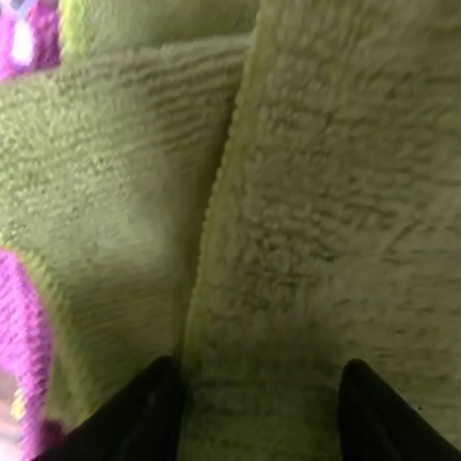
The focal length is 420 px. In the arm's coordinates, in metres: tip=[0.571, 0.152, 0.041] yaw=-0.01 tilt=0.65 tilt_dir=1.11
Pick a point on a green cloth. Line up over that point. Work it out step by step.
Green cloth: at (432, 242)
Where the gripper would land: (252, 377)
Gap right in the image ≈ 0.038 m
Gap up in the image ≈ 0.031 m
Image right, in the arm's axes = (cos(yaw), sin(yaw)) = (cos(-0.01), sin(-0.01)) = (1.000, -0.010)
Image up, in the arm's axes = (-sin(yaw), cos(yaw)) = (0.010, 1.000)
Move = gap right · image right + gap up · image up = 0.038 · (1.000, -0.010) + 0.031 · (0.010, 1.000) = (0.038, 0.031) m
Target = tip + move = (0.571, 0.152) + (0.038, 0.031) = (0.609, 0.183) m
Distance to move = √(0.038² + 0.031²) = 0.049 m
Already lined up (within 0.02 m)? 0.049 ≥ 0.02, so no
